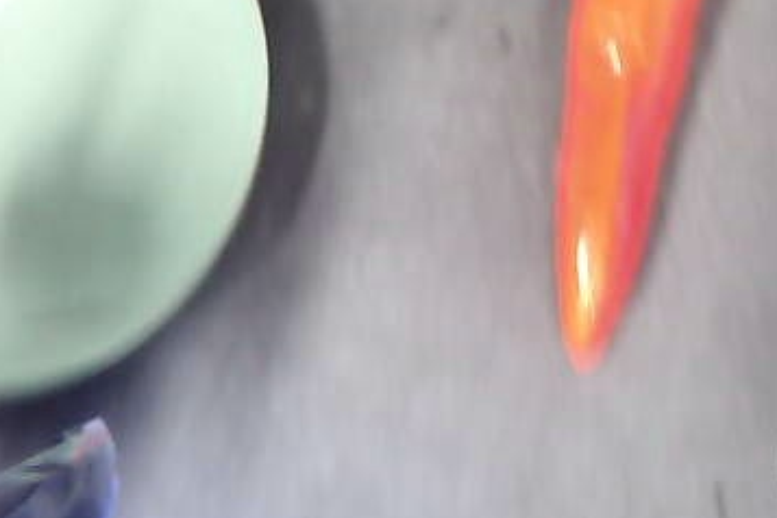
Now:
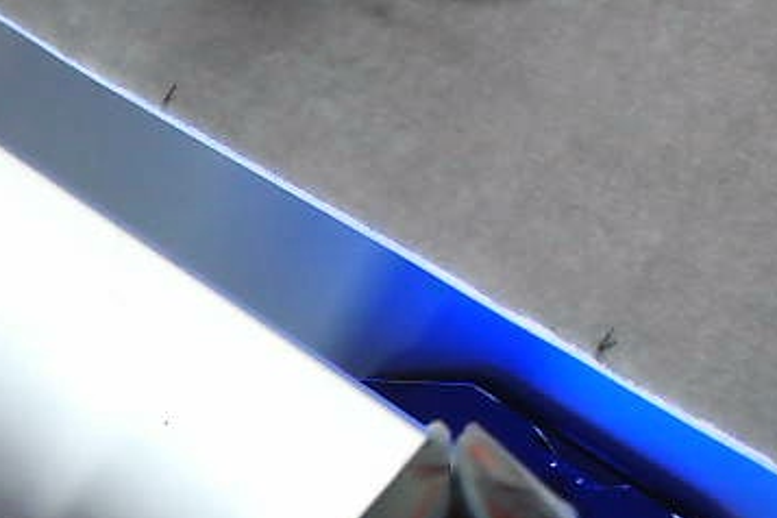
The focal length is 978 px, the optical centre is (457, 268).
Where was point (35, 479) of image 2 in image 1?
out of view
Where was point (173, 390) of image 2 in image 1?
out of view
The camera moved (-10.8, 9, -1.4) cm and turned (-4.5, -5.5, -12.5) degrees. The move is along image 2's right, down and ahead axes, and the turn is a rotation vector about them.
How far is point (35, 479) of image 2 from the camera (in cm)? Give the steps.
Same point in image 1: out of view, so can't triangulate
Depth by eye ≈ 40.6 cm
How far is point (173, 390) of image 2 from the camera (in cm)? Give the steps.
Same point in image 1: out of view, so can't triangulate
Depth by eye ≈ 39.0 cm
